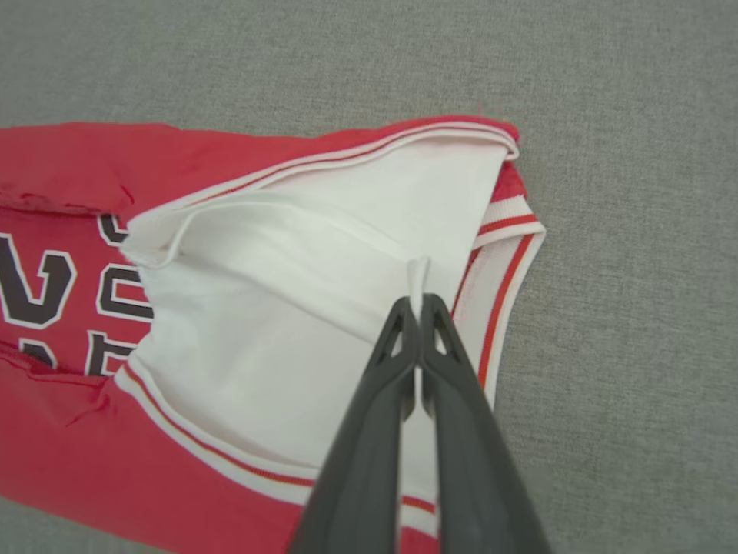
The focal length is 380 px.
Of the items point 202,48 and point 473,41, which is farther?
point 202,48

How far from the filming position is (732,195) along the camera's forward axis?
0.498ft

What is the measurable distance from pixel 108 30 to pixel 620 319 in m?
0.328

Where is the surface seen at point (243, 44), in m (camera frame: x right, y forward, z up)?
(-0.070, 0.216, 0.130)

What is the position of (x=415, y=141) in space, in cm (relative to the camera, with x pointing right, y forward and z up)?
(2.0, 16.0, 5.7)

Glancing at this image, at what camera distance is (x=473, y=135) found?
0.154 metres

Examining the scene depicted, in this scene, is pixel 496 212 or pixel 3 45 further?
pixel 3 45

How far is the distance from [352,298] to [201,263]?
0.070m

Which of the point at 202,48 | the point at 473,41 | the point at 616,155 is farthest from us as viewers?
the point at 202,48

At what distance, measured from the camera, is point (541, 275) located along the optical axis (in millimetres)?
158

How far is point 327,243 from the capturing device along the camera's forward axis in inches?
6.05

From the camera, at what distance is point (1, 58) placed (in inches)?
9.98

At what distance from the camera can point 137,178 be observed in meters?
0.193

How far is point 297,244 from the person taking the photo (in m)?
0.156

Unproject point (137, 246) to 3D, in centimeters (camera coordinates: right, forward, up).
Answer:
(-9.8, 17.0, 1.3)

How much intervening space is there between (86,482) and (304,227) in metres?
0.148

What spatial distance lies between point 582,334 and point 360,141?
0.414 feet

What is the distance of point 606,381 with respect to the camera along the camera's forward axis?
14.4 cm

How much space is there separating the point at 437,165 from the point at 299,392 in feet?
0.357

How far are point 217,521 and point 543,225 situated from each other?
0.185 meters

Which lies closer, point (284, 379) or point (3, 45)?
point (284, 379)

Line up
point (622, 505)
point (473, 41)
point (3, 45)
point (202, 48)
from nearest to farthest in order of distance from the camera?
point (622, 505), point (473, 41), point (202, 48), point (3, 45)

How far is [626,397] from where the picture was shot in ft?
0.465
